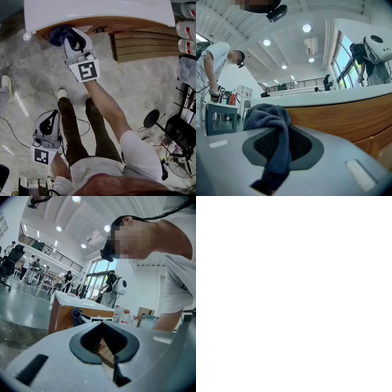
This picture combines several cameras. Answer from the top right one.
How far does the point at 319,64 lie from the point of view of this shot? 663 cm from the camera.
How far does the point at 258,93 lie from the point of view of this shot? 466 cm from the camera.
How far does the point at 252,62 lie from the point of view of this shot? 573 cm from the camera.
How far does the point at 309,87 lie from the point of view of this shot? 661 cm from the camera.
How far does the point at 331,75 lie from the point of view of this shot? 547 cm from the camera.
